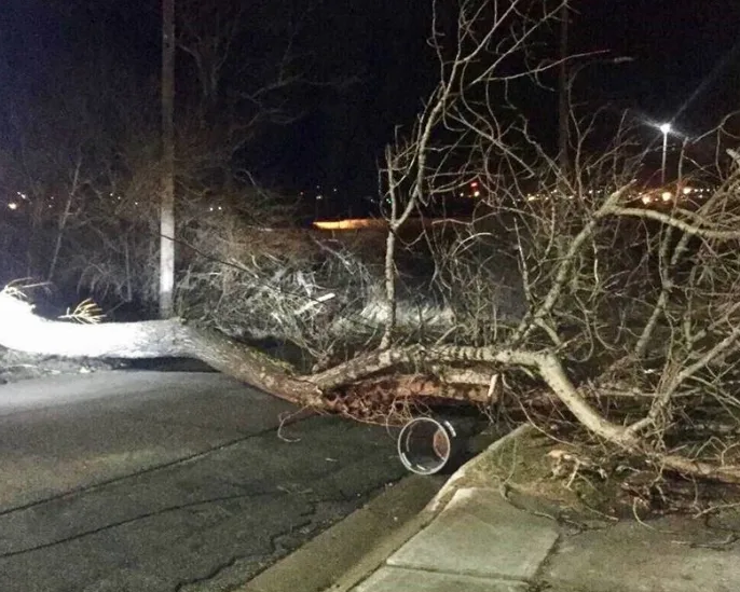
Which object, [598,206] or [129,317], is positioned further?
[129,317]

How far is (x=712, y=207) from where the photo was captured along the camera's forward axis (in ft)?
25.7

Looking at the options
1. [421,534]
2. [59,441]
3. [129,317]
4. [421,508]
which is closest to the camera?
[421,534]

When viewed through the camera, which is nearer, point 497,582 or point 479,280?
point 497,582

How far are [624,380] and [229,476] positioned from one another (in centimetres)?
361

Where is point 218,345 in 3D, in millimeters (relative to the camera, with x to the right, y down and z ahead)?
(-1754, 574, 11590)

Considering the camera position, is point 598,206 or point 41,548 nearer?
point 41,548

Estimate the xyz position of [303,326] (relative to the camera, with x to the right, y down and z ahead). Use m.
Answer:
(-0.92, 0.42, 13.90)

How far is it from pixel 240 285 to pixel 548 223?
864 cm

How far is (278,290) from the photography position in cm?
1434

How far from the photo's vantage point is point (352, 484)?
323 inches

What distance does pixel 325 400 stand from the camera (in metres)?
10.5

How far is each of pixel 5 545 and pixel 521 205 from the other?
7757 millimetres

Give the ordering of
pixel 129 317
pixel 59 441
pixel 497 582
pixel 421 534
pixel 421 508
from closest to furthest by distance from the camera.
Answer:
pixel 497 582 < pixel 421 534 < pixel 421 508 < pixel 59 441 < pixel 129 317

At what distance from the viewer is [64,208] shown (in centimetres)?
1961

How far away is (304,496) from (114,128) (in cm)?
1393

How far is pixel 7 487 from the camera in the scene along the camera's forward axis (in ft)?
24.6

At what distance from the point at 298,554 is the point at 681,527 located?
7.93 feet

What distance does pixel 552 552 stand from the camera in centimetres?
574

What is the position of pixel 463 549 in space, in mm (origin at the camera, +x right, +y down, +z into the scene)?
(541, 1470, 5803)

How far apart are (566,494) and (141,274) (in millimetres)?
14246

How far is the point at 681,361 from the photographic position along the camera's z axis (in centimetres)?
748

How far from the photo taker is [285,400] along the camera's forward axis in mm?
11159
